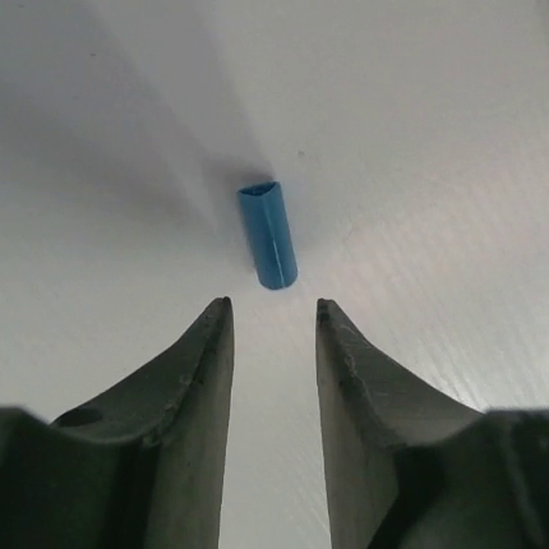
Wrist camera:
Compute the distance between the fingertips and the blue cap.
Answer: ~1.3 inches
